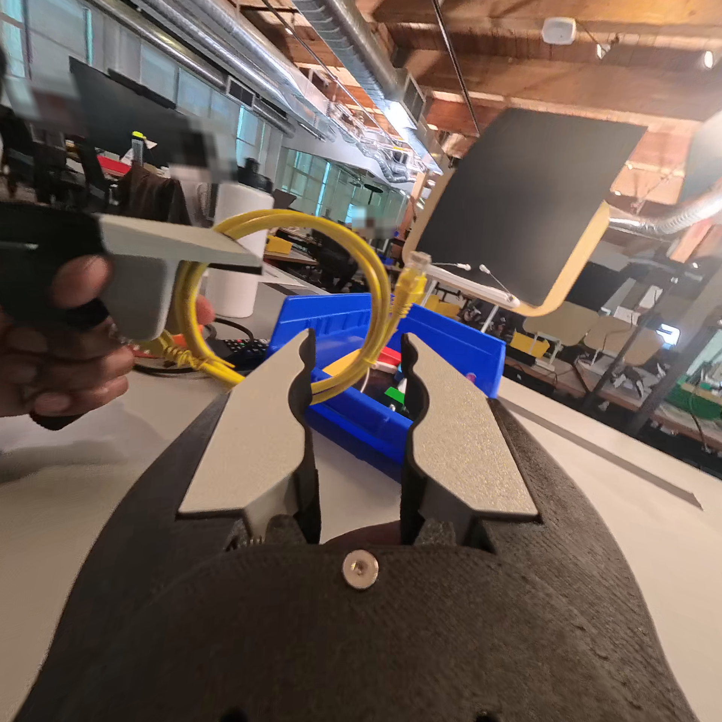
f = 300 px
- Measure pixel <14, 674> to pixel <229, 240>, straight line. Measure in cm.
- Just about 19.1 centimeters.
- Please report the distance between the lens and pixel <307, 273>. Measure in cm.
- It's roughly 492.8 centimeters from the lens.
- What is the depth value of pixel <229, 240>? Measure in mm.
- The camera is 153 millimeters from pixel <229, 240>.
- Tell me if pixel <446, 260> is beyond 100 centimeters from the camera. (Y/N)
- N
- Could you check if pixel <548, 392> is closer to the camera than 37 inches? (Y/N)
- N
